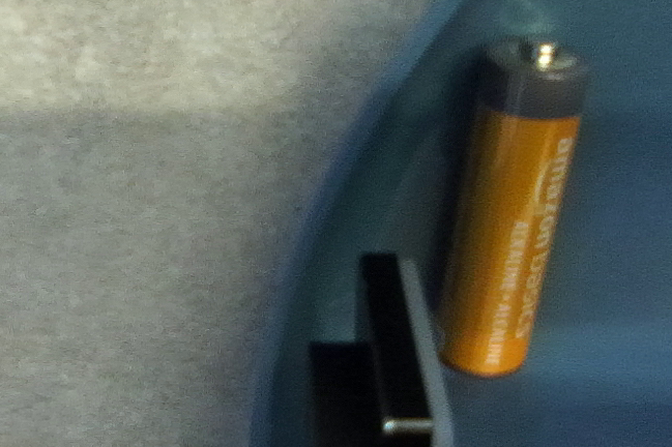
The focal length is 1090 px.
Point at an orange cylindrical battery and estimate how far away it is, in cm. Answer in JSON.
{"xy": [530, 75], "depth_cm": 14.0}
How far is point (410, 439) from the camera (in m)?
0.11
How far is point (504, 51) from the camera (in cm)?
14.4
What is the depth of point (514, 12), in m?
0.14
